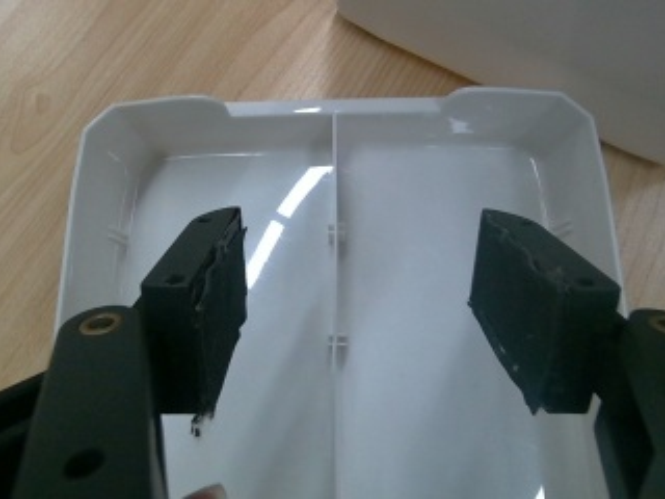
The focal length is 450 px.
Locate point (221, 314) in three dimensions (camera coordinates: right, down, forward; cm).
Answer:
(-2.2, 1.3, 9.0)

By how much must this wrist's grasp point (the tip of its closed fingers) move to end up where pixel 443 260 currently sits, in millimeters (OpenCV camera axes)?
(36, 9, 59)

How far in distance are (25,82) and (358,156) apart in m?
0.145

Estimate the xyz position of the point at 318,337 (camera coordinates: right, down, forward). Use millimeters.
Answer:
(-5, 32, 162)

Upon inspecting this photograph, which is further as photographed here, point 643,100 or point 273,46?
point 273,46

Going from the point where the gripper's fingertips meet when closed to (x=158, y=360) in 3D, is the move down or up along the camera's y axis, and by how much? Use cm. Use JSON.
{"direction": "down", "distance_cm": 2.4}

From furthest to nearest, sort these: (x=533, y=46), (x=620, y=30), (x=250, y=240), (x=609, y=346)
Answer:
(x=250, y=240) → (x=533, y=46) → (x=620, y=30) → (x=609, y=346)

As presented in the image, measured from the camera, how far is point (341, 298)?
16.5 centimetres

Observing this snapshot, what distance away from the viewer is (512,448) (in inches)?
5.96

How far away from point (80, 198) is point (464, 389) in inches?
5.78

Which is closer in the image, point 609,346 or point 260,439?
point 609,346

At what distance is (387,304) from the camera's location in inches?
6.44

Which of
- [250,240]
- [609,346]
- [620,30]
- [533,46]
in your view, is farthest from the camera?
[250,240]

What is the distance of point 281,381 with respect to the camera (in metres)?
0.158

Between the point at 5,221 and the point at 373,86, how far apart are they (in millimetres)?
155

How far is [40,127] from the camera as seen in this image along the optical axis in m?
0.184

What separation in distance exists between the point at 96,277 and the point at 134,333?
0.103 meters

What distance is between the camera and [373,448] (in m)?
0.153

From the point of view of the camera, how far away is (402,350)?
0.160 metres

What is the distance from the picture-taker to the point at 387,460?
15.2 centimetres

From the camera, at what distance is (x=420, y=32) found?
167 millimetres

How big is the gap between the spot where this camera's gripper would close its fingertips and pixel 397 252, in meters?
0.064

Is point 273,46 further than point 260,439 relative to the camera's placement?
Yes

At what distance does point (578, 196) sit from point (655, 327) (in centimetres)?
10.5

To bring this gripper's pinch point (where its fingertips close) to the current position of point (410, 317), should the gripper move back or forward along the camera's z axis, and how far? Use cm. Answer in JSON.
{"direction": "forward", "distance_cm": 5.5}

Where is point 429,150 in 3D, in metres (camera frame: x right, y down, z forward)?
(0.038, -0.039, 0.177)

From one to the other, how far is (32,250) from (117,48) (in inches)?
3.59
